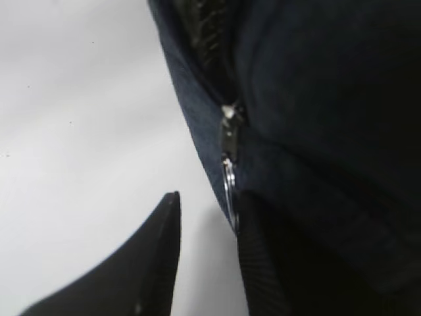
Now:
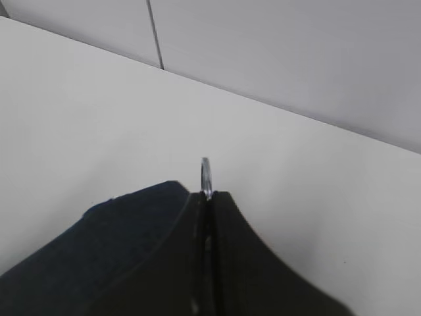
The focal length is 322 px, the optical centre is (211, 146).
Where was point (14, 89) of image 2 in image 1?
out of view
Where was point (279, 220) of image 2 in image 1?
out of view
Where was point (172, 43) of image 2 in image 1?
out of view
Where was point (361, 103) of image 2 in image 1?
out of view
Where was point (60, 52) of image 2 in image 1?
out of view
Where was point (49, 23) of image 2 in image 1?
out of view
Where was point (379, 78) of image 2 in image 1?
out of view
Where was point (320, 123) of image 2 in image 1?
out of view
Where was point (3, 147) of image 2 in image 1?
out of view
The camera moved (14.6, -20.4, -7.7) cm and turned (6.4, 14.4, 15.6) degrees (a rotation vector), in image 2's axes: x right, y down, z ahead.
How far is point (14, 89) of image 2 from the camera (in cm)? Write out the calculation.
In image 1: out of view, so can't triangulate
Estimated depth: about 49.9 cm
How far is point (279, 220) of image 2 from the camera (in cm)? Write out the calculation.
In image 1: out of view, so can't triangulate
Estimated depth: about 34.7 cm
